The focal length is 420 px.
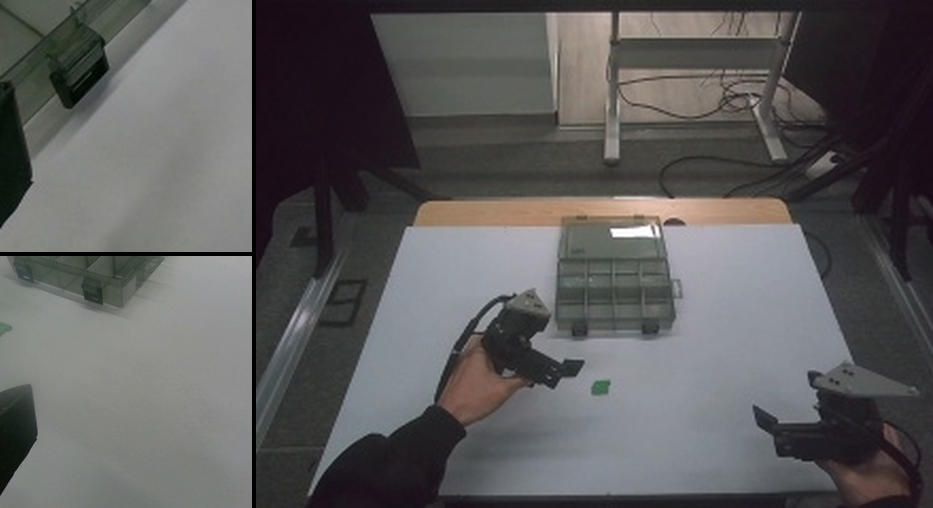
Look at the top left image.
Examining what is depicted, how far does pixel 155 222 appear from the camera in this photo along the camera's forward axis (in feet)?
0.563

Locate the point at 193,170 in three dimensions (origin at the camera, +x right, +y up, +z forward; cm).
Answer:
(3.0, -2.0, 18.1)

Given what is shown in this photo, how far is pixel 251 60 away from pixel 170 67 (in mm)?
42

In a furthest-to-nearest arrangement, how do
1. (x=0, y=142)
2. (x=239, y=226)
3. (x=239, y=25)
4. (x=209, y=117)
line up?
1. (x=239, y=25)
2. (x=209, y=117)
3. (x=239, y=226)
4. (x=0, y=142)

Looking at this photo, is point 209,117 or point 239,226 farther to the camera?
point 209,117

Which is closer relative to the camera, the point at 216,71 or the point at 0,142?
the point at 0,142

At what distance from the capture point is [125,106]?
0.637ft

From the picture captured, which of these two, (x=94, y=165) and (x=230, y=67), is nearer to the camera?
(x=94, y=165)

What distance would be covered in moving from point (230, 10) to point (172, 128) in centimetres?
7.7

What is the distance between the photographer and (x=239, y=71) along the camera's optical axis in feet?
0.661

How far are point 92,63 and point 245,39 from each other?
0.084 m

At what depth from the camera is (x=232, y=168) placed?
0.181 metres

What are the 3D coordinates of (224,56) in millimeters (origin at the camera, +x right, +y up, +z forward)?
(50, 35, 205)

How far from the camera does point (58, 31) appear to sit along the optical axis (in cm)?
16.1

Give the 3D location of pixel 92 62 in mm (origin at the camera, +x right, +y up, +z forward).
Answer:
(-13, 26, 176)

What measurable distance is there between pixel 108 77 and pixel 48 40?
4.6 cm

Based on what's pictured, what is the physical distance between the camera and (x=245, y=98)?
195 mm

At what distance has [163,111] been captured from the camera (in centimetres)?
19.3

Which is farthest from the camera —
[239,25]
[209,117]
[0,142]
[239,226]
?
[239,25]

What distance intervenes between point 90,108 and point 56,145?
2.3 centimetres

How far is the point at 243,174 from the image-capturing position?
0.179 metres

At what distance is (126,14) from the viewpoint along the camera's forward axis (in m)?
0.201
